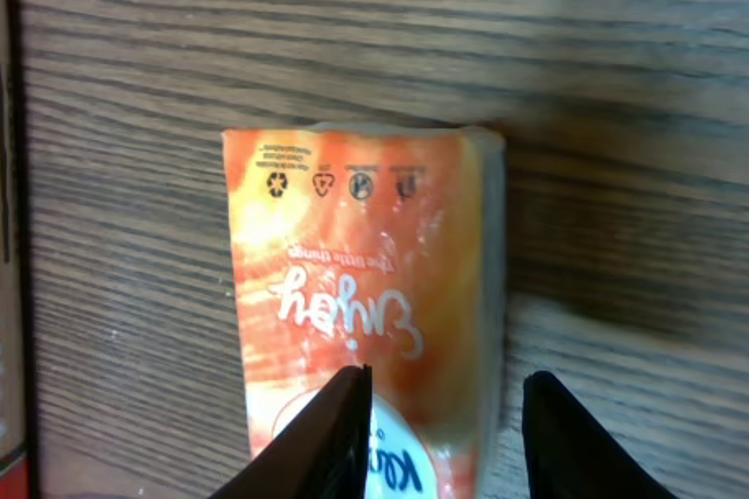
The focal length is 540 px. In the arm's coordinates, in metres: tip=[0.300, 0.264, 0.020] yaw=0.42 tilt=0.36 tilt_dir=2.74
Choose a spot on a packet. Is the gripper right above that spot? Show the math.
Packet: pixel (366, 203)
Spot straight below the gripper: (450, 396)
Gap right in the image: about -0.015 m
Gap up in the image: about 0.034 m
Image right, in the arm's axes = (cos(yaw), sin(yaw)) = (cos(0.42), sin(0.42)) = (0.913, 0.408)
Image up, in the arm's axes = (-sin(yaw), cos(yaw)) = (-0.408, 0.913)
Move = gap right * image right + gap up * image up = -0.015 * (0.913, 0.408) + 0.034 * (-0.408, 0.913) = (-0.028, 0.025) m
New position = tip + move = (0.300, 0.264) + (-0.028, 0.025) = (0.272, 0.289) m
Distance to move = sqrt((-0.028)^2 + 0.025^2) = 0.038 m
Lined up (within 0.02 m)? 0.038 >= 0.02, so no
